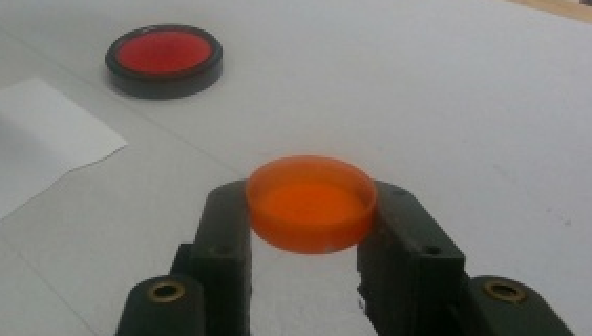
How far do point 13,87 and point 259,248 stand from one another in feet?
0.609

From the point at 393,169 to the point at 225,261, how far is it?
0.160 meters

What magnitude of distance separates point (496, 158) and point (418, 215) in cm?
16.4

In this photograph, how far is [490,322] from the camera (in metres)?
0.062

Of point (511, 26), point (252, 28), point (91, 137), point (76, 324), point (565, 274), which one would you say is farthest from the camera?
point (511, 26)

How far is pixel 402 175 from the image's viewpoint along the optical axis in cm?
21.7

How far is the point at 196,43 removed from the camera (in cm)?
27.9

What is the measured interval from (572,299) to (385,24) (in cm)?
23.1

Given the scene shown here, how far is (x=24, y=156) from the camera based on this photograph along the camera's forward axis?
0.694ft

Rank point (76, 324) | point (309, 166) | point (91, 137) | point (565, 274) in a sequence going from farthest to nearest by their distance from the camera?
1. point (91, 137)
2. point (565, 274)
3. point (76, 324)
4. point (309, 166)

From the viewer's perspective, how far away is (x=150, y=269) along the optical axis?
6.61 inches

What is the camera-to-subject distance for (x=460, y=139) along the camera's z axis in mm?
241

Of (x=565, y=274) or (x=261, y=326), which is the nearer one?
(x=261, y=326)

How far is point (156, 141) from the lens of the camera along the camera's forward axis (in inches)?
8.88

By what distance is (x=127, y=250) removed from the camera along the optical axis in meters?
0.174

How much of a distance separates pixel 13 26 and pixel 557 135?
1.149 ft

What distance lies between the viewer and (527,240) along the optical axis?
19.1 cm

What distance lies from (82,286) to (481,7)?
0.350 meters

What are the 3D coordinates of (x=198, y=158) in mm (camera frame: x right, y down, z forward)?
(-47, -4, 218)

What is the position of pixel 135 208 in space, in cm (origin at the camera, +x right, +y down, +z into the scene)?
(-6.9, 1.8, 19.1)

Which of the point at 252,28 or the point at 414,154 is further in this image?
the point at 252,28

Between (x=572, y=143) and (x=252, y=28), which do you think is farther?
(x=252, y=28)

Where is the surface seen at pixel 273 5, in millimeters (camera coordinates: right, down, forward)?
(-18, -125, 358)
